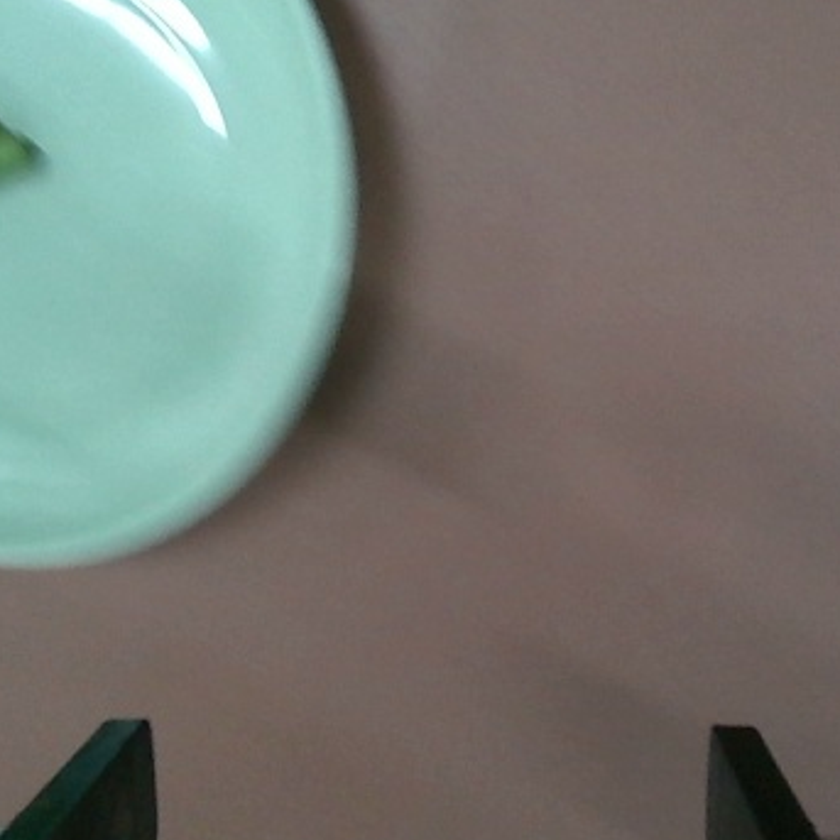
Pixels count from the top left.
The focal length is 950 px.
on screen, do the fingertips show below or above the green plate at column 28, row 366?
In the frame, the fingertips are below the green plate at column 28, row 366.

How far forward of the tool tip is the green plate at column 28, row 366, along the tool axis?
0.107 m along the approach axis.

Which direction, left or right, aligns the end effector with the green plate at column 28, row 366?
Left, that's it.

